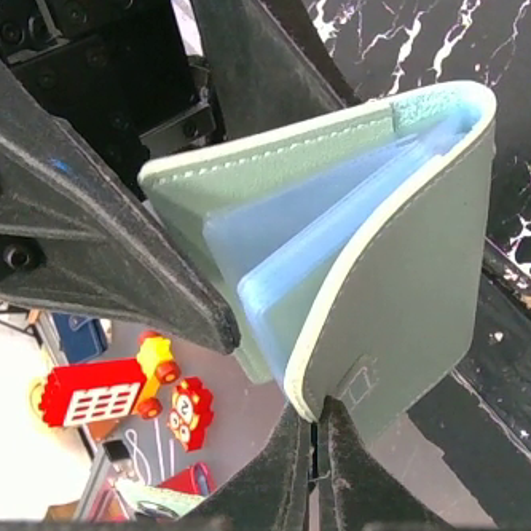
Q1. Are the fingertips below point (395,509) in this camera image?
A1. No.

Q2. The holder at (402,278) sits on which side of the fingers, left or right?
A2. Right.

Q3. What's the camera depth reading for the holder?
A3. 14 centimeters.

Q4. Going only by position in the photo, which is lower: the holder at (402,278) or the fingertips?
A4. The fingertips.

